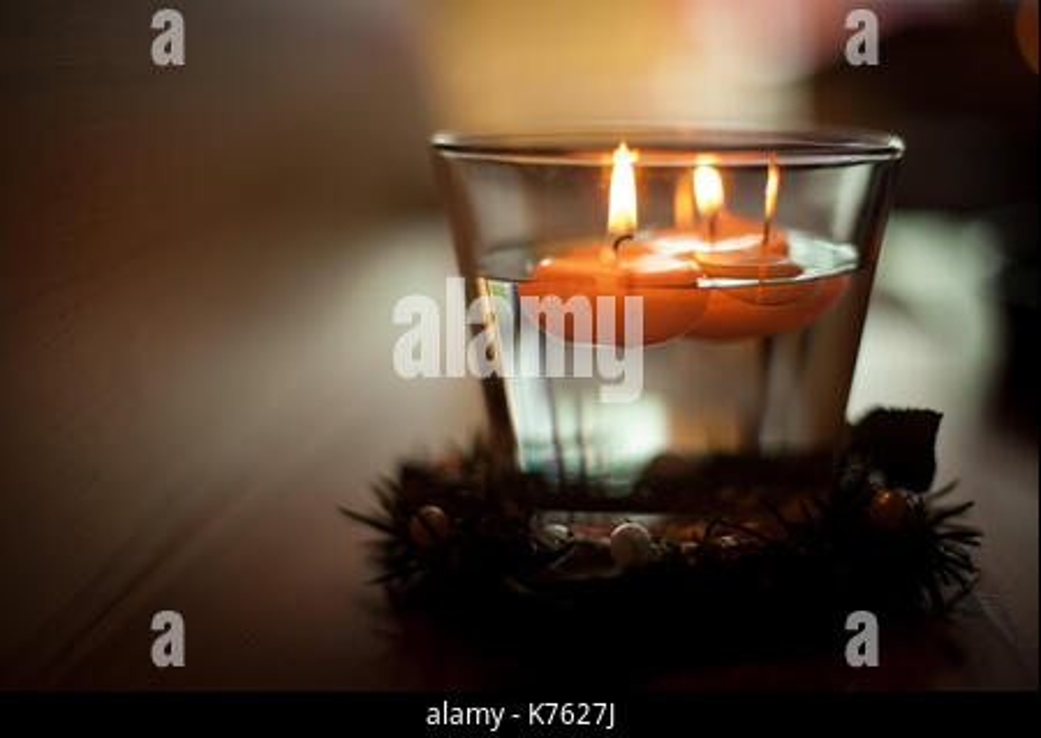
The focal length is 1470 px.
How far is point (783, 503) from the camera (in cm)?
36.5
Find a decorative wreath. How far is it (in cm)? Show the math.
Position in the image: (692, 572)
Edges: (378, 563), (979, 540)
Apparent span = √((979 - 378)² + (563 - 540)²) = 601 px
Actual span ≈ 14.2 cm
Depth = focal length × actual span / apparent span = 1470 × 14.2 / 601 = 34.7 cm
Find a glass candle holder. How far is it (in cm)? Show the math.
Position in the image: (669, 311)
Edges: (470, 292), (859, 325)
Apparent span = √((859 - 470)² + (325 - 292)²) = 390 px
Actual span ≈ 9.5 cm
Depth = focal length × actual span / apparent span = 1470 × 9.5 / 390 = 35.8 cm
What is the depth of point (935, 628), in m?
0.346
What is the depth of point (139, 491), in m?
0.372
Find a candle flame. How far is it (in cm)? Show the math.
Position in the image: (623, 193)
Edges: (621, 234), (623, 142)
Apparent span = √((623 - 621)² + (234 - 142)²) = 92 px
Actual span ≈ 2.2 cm
Depth = focal length × actual span / apparent span = 1470 × 2.2 / 92 = 35.2 cm
